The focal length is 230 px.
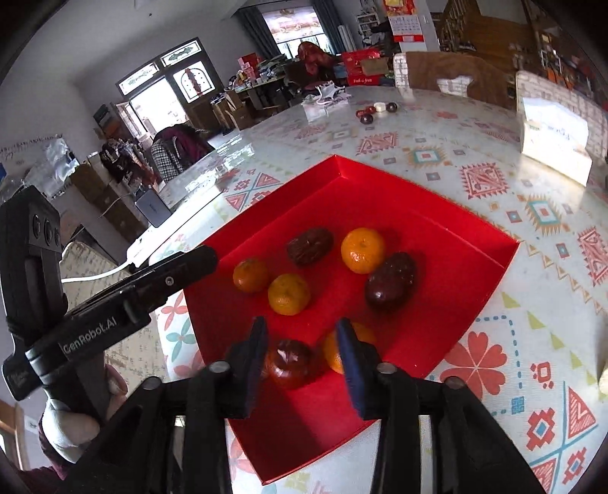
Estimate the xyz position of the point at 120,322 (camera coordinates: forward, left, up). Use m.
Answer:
(0.080, 0.082, -0.027)

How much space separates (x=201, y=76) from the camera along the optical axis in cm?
341.5

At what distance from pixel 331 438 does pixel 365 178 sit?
0.254 metres

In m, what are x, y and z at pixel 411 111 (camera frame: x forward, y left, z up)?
(0.396, -0.248, 0.338)

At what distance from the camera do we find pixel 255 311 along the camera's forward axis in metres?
0.203

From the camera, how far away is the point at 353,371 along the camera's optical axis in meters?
0.079

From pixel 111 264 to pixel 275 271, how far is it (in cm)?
60.1

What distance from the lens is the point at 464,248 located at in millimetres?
167

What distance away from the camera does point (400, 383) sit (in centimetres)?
6.6

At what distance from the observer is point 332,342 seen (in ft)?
0.456

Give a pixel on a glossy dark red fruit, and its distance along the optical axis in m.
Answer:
[289,363], 0.137 m

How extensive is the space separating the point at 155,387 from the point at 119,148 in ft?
12.843

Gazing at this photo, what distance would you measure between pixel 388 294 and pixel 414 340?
1.53 inches

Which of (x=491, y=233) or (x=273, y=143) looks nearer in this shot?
(x=491, y=233)

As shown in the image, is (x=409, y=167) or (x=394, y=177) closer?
(x=394, y=177)

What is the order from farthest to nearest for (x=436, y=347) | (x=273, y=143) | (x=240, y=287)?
(x=273, y=143)
(x=240, y=287)
(x=436, y=347)

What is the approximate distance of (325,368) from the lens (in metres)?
0.152

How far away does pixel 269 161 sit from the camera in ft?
1.359
